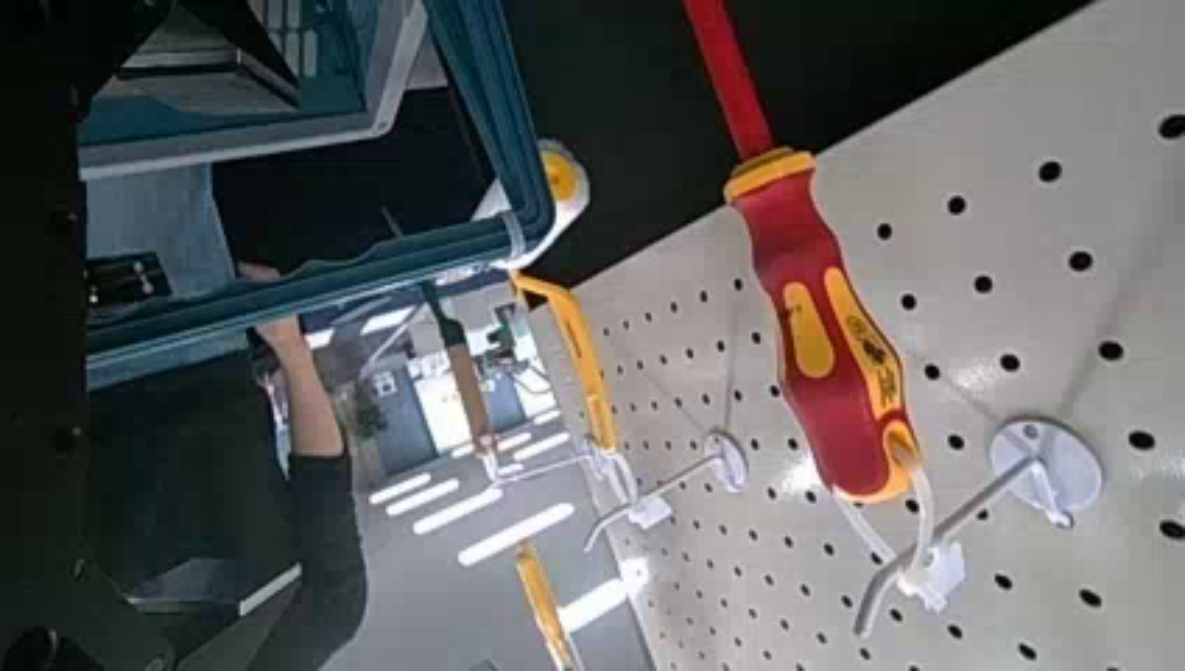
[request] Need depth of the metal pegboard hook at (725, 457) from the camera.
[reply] 0.360 meters
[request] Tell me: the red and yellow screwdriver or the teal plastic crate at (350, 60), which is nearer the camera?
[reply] the red and yellow screwdriver
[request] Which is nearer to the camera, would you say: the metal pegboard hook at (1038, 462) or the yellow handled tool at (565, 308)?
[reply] the metal pegboard hook
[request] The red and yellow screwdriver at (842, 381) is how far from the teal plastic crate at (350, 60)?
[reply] 0.306 meters
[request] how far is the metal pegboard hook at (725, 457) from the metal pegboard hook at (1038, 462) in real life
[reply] 0.174 meters
